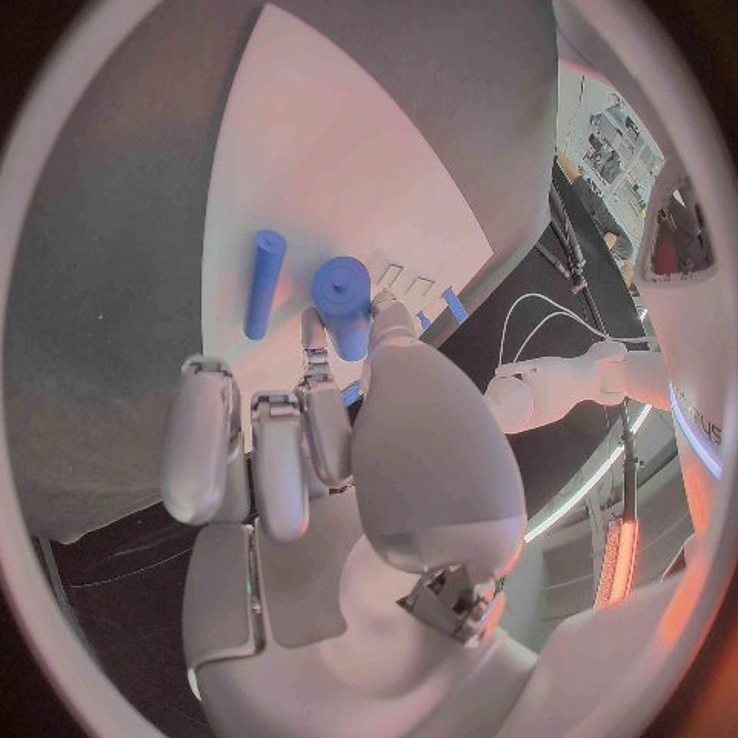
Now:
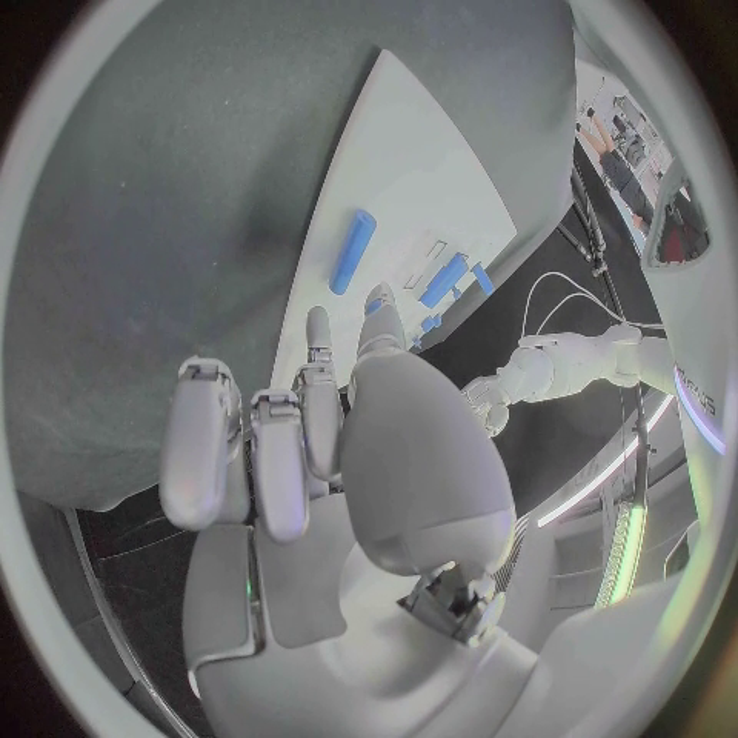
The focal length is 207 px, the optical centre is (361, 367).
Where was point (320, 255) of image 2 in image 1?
[226, 292]
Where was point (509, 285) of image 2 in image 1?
[485, 309]
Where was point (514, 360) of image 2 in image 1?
[490, 392]
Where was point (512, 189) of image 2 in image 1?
[487, 203]
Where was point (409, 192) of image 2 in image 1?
[343, 201]
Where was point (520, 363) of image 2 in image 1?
[497, 395]
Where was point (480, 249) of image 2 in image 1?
[450, 273]
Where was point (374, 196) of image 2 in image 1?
[287, 207]
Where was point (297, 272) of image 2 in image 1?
[200, 314]
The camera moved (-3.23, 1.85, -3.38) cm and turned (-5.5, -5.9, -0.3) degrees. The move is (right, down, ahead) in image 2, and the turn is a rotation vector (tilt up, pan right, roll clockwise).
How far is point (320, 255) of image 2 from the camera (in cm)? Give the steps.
In image 1: (226, 292)
Lens distortion: too large to triangulate
Depth by eye ≈ 12.7 cm
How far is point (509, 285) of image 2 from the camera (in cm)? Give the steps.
In image 1: (485, 309)
Lens distortion: too large to triangulate
Depth by eye ≈ 63.5 cm
